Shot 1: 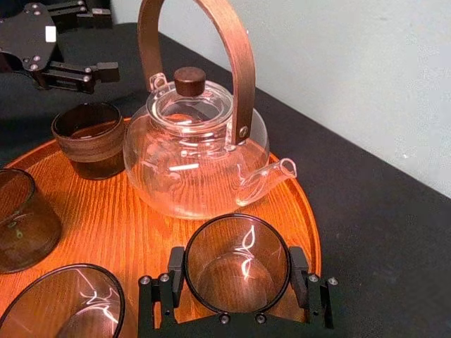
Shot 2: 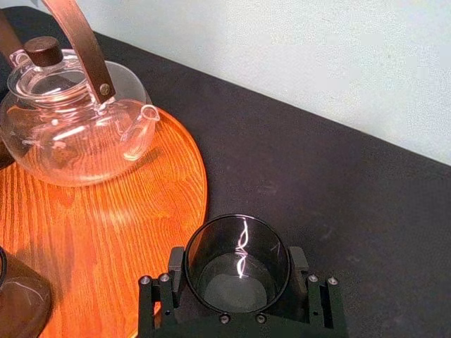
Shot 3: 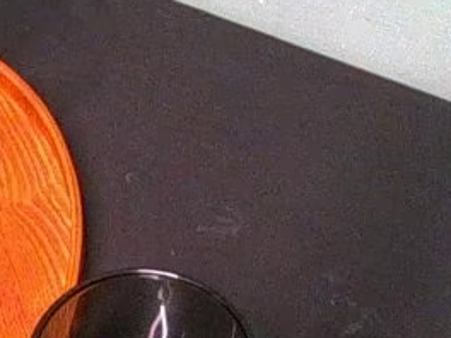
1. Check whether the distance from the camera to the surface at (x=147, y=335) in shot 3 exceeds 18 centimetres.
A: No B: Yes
B
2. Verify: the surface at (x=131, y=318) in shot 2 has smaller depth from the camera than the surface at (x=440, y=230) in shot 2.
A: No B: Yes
B
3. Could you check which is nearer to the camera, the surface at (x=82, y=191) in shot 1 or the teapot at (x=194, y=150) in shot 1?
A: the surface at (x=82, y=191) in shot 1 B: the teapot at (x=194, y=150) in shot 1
B
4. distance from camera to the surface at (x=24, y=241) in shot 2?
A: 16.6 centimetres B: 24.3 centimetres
B
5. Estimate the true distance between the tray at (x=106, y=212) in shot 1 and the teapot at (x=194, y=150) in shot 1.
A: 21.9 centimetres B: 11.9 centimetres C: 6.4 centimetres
B
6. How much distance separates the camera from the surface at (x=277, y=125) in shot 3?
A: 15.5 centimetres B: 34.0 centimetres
B
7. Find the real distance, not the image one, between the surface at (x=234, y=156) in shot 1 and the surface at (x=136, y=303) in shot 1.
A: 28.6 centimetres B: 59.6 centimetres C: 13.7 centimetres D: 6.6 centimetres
C
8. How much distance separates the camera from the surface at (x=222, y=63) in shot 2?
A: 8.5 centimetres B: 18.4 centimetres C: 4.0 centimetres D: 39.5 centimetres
D
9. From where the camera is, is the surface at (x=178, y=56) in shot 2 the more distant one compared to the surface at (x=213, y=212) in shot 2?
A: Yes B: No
A
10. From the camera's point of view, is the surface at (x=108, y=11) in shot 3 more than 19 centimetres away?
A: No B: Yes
B
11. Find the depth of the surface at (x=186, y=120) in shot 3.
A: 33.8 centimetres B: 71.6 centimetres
A
